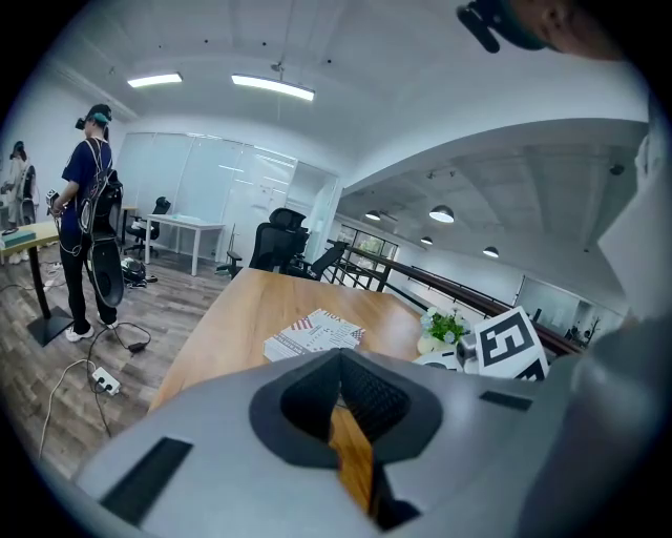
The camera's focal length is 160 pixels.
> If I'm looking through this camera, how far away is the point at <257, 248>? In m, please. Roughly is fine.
Around 1.24m
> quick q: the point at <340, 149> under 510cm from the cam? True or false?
True
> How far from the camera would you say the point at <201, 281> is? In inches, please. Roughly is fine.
Around 72in
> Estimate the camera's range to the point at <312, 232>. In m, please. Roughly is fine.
Around 3.74m
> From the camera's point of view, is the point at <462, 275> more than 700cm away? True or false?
False
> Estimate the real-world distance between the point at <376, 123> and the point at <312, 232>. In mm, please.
Around 2652mm
